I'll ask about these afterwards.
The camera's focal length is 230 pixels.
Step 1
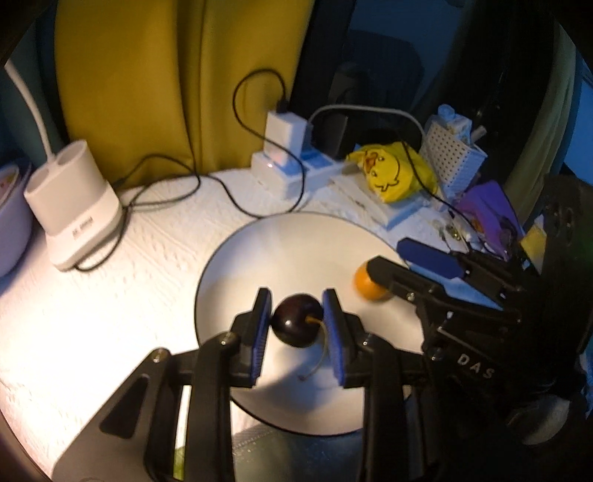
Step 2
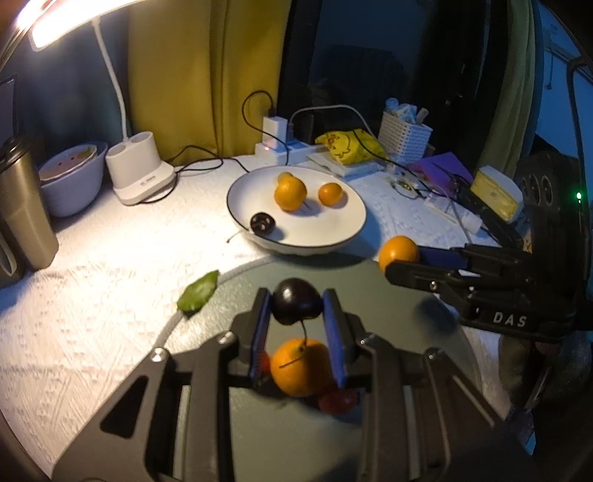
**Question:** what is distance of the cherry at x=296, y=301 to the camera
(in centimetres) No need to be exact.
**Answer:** 11

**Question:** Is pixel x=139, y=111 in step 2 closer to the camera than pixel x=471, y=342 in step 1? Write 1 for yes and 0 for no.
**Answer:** 0

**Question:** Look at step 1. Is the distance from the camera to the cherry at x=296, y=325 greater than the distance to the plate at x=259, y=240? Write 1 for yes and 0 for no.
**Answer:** 0

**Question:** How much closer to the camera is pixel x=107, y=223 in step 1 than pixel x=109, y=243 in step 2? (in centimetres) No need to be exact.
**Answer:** 5

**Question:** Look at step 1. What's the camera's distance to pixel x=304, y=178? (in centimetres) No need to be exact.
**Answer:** 25

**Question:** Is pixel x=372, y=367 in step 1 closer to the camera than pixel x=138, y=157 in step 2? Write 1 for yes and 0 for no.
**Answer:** 1

